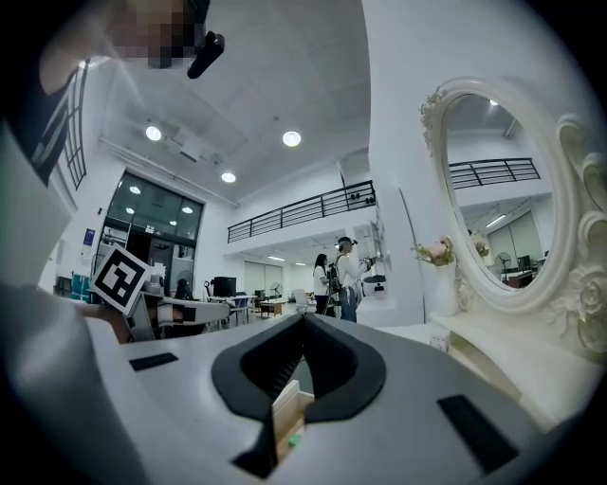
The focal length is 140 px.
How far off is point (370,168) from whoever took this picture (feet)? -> 10 feet
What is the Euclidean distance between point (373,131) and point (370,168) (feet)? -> 6 feet
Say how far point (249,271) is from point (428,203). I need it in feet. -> 20 feet
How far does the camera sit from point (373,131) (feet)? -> 5 feet
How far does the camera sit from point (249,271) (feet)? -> 19 feet
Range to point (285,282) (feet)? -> 21 feet
